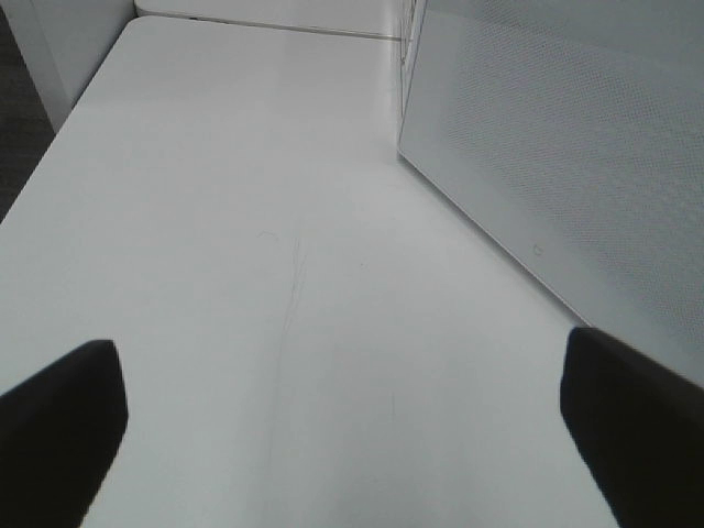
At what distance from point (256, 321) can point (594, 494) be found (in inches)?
10.05

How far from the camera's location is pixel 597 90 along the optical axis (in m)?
0.335

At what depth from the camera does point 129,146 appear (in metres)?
0.536

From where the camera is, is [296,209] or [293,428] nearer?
[293,428]

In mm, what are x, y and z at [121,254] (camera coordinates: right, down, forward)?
(-187, 12, 447)

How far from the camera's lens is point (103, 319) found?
0.406m

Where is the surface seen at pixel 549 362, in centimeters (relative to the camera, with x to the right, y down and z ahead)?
(14.8, 9.1, 40.6)

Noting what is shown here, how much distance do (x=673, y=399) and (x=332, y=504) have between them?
28.6 centimetres

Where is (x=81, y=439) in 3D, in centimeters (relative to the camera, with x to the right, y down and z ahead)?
(-5.0, 3.7, 10.3)

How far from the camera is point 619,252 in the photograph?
0.367 meters

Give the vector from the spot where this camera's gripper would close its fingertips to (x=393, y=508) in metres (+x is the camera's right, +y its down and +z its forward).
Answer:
(0.026, 0.132, 0.212)

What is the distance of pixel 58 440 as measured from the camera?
9.5 cm

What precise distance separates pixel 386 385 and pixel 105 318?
214 millimetres

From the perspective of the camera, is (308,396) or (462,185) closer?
(308,396)

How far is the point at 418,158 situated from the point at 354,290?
159 mm

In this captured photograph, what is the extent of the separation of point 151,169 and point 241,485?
30.7cm

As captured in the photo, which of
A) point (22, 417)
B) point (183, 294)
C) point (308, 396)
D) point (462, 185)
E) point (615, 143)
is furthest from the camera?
point (462, 185)

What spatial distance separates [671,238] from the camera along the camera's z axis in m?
0.331

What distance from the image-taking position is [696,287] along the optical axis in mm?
329

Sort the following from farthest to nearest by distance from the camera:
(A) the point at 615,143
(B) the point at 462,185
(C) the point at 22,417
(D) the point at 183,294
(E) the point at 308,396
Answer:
(B) the point at 462,185
(D) the point at 183,294
(E) the point at 308,396
(A) the point at 615,143
(C) the point at 22,417

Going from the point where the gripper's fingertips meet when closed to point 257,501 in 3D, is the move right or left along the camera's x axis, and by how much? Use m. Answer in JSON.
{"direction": "left", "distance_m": 0.055}

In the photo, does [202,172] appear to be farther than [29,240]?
Yes

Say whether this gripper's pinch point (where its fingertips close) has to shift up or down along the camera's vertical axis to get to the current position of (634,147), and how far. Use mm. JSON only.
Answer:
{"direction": "up", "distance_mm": 87}

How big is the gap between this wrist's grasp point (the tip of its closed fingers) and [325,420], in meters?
0.261

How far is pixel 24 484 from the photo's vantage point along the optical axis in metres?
0.086

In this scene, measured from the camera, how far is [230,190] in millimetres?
505

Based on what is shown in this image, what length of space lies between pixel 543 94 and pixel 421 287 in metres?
0.173
